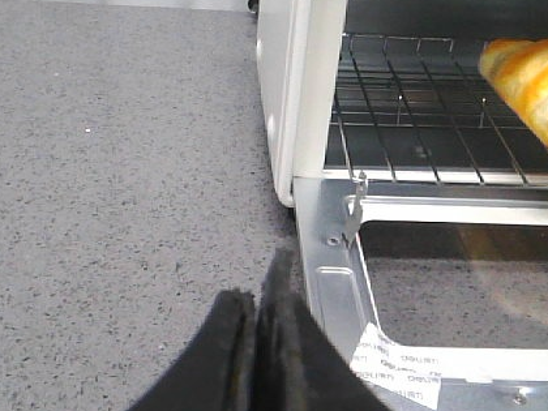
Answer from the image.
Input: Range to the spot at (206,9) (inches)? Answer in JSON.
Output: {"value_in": 28.0}
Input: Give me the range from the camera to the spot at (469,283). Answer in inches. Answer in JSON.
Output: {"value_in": 14.7}
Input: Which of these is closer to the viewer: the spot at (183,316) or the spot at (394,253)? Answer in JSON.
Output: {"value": "spot at (183,316)"}
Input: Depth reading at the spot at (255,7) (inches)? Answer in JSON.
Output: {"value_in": 27.1}
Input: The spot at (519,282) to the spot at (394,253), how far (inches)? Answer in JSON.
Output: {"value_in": 2.9}
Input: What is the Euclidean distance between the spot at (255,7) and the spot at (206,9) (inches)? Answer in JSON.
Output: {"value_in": 2.3}
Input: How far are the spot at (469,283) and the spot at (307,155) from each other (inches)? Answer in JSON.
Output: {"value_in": 4.7}
